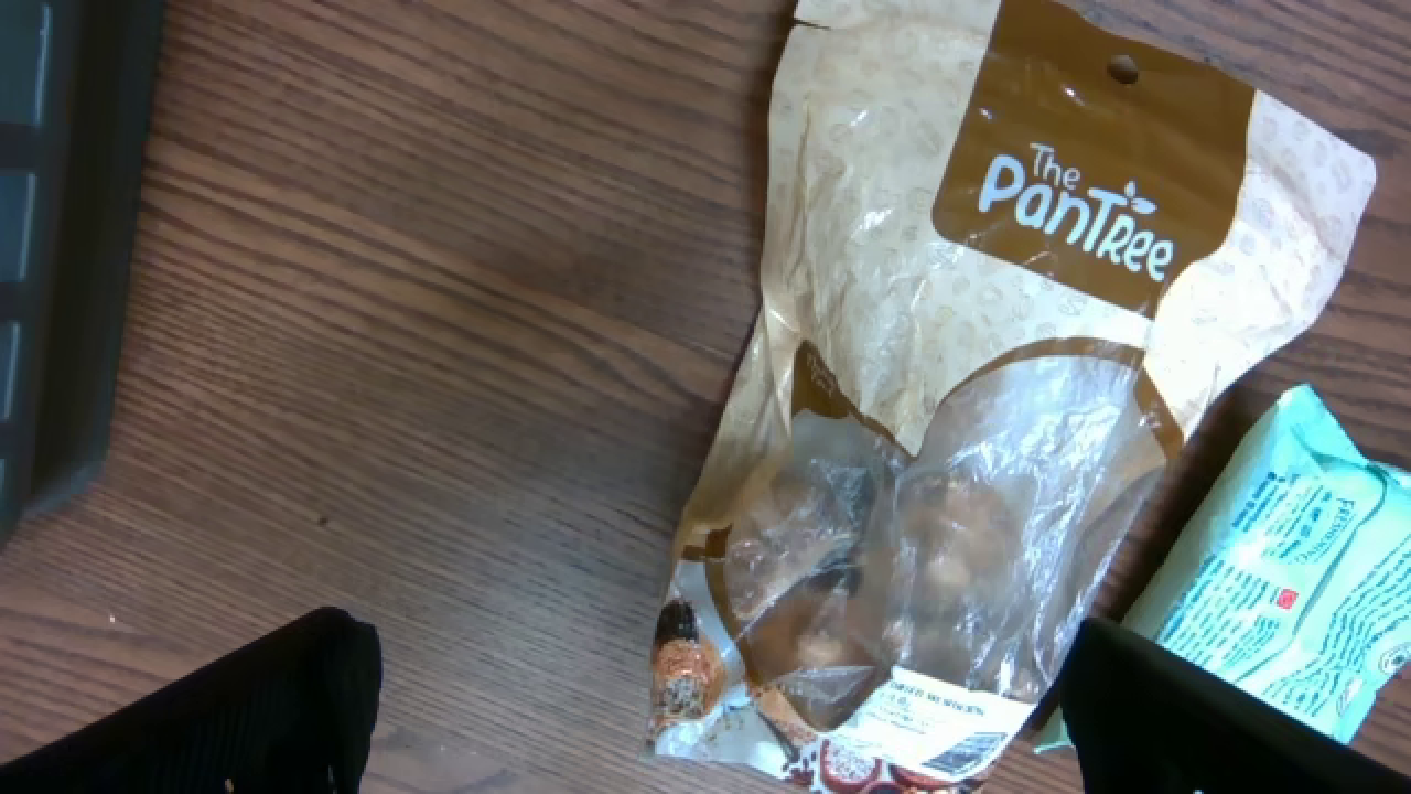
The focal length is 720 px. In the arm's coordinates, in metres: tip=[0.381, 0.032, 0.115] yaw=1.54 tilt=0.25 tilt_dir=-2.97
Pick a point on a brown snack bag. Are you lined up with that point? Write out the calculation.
Brown snack bag: at (1065, 217)
Spot straight below the gripper: (724, 435)
Gap right in the picture: about 0.076 m
Gap up in the picture: about 0.060 m
Picture right, in the arm's axes = (cos(yaw), sin(yaw)) = (cos(1.54), sin(1.54)) = (0.031, 1.000)
Picture up, in the arm's axes = (-sin(yaw), cos(yaw)) = (-1.000, 0.031)
Move = gap right * picture right + gap up * picture up = 0.076 * (0.031, 1.000) + 0.060 * (-1.000, 0.031) = (-0.058, 0.078) m
Target = tip + move = (0.381, 0.032) + (-0.058, 0.078) = (0.323, 0.110) m
Distance to move = sqrt((-0.058)^2 + 0.078^2) = 0.097 m
Lined up (within 0.02 m)? 0.097 >= 0.02, so no
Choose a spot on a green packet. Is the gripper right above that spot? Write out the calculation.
Green packet: at (1275, 598)
Spot straight below the gripper: (724, 435)
Gap right in the picture: about 0.148 m
Gap up in the picture: about -0.036 m
Picture right, in the arm's axes = (cos(yaw), sin(yaw)) = (cos(1.54), sin(1.54)) = (0.031, 1.000)
Picture up, in the arm's axes = (-sin(yaw), cos(yaw)) = (-1.000, 0.031)
Move = gap right * picture right + gap up * picture up = 0.148 * (0.031, 1.000) + (-0.036) * (-1.000, 0.031) = (0.041, 0.147) m
Target = tip + move = (0.381, 0.032) + (0.041, 0.147) = (0.422, 0.179) m
Distance to move = sqrt(0.041^2 + 0.147^2) = 0.153 m
Lined up (within 0.02 m)? 0.153 >= 0.02, so no
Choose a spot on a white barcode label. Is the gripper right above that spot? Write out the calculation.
White barcode label: at (933, 726)
Spot straight below the gripper: (724, 435)
Gap right in the picture: about 0.057 m
Gap up in the picture: about -0.069 m
Picture right, in the arm's axes = (cos(yaw), sin(yaw)) = (cos(1.54), sin(1.54)) = (0.031, 1.000)
Picture up, in the arm's axes = (-sin(yaw), cos(yaw)) = (-1.000, 0.031)
Move = gap right * picture right + gap up * picture up = 0.057 * (0.031, 1.000) + (-0.069) * (-1.000, 0.031) = (0.071, 0.055) m
Target = tip + move = (0.381, 0.032) + (0.071, 0.055) = (0.452, 0.087) m
Distance to move = sqrt(0.071^2 + 0.055^2) = 0.090 m
Lined up (within 0.02 m)? 0.090 >= 0.02, so no
